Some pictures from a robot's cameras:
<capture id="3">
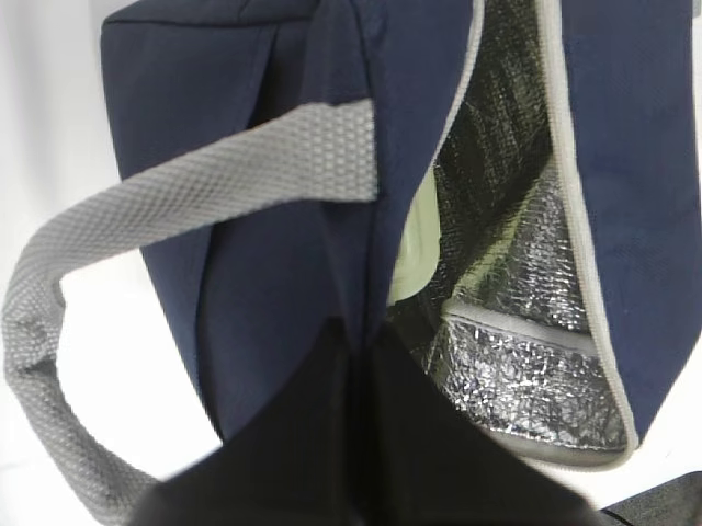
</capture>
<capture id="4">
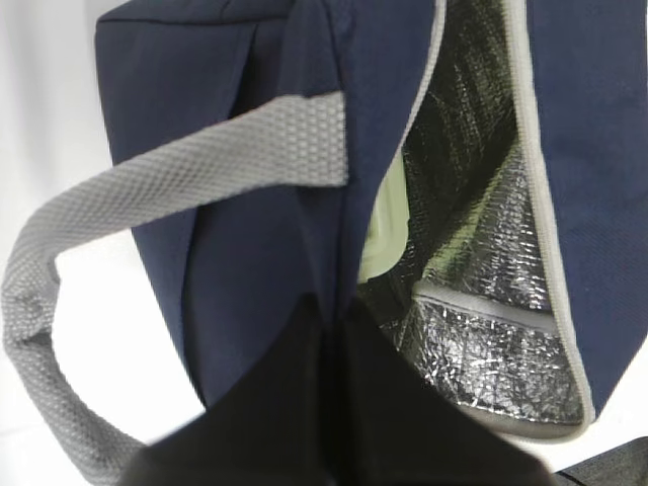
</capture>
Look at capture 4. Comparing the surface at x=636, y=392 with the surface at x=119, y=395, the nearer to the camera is the surface at x=119, y=395.
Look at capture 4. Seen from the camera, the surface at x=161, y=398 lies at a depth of 28 centimetres.
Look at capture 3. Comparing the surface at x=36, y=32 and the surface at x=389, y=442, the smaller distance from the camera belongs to the surface at x=389, y=442.
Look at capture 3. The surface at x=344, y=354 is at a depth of 10 centimetres.
